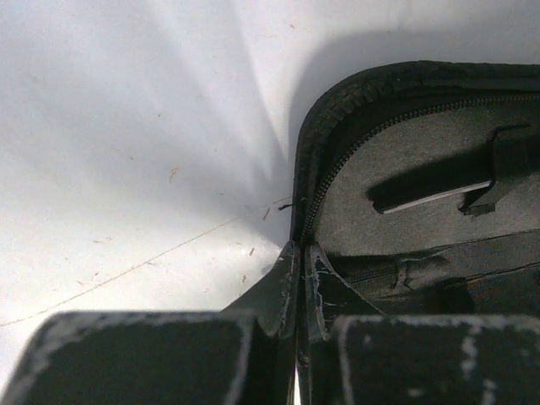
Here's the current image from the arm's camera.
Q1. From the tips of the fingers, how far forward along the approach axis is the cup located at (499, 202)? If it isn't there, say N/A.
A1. N/A

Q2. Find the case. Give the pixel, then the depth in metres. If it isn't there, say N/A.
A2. (454, 160), 0.141 m

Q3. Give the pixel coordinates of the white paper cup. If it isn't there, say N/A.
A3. N/A

